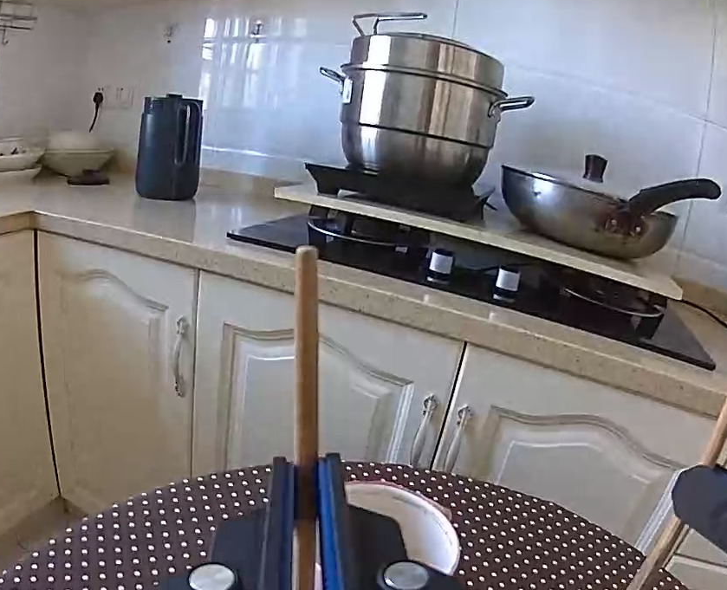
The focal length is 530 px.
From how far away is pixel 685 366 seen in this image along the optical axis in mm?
626

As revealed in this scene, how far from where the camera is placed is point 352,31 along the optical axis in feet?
3.911

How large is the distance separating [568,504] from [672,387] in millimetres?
224

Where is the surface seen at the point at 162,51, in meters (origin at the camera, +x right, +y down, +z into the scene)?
(-0.562, -0.725, 1.366)

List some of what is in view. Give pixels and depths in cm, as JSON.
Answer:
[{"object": "wok", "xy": [589, 214], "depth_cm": 73.0}, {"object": "steel steamer pot", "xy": [420, 104], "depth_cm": 81.4}, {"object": "pink cup", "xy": [425, 528], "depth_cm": 26.0}, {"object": "round table", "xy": [87, 564], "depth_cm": 29.2}]

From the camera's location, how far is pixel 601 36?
100.4cm

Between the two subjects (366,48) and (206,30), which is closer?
(366,48)

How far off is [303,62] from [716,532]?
1.330 meters

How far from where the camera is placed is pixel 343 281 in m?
0.708

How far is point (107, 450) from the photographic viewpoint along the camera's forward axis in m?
0.992

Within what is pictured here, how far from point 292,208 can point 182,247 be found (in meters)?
0.420

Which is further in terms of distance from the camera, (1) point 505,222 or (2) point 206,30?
(2) point 206,30

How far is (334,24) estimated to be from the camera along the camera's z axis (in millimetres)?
1202

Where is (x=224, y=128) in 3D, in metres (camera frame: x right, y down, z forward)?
(-0.368, -0.461, 1.381)

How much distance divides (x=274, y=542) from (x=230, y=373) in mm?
763

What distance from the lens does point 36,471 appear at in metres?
1.007

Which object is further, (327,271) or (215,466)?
(215,466)

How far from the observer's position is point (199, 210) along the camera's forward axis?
1.009m
